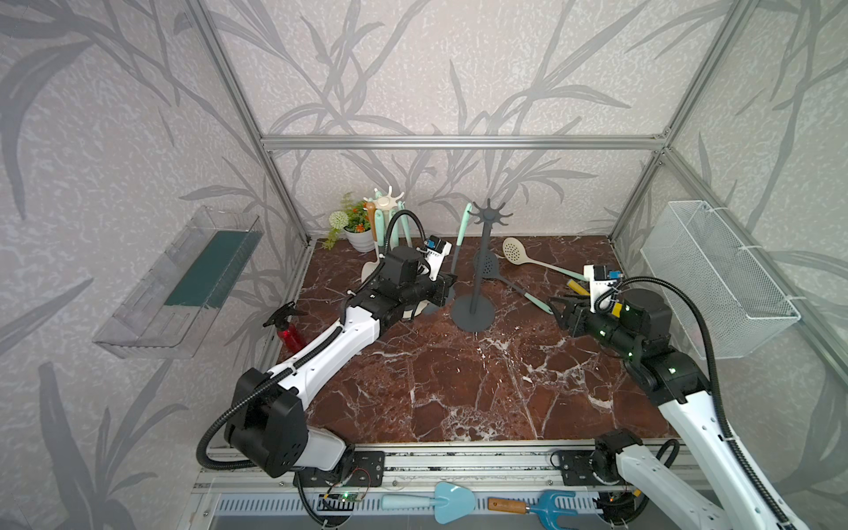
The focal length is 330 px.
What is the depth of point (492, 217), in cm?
71.3
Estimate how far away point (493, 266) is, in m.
1.125
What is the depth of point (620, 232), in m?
1.223
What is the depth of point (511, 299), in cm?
105.5
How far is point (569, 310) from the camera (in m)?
0.626
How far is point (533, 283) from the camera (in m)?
1.097
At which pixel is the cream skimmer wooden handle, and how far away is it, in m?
(371, 206), 0.726 m
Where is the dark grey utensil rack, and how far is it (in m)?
(471, 313), 1.014 m
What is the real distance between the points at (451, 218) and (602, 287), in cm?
69.3
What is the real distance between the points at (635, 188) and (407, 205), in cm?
77.9
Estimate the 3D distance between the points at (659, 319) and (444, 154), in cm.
75.0
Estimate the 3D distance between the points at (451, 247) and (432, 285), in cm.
9.6
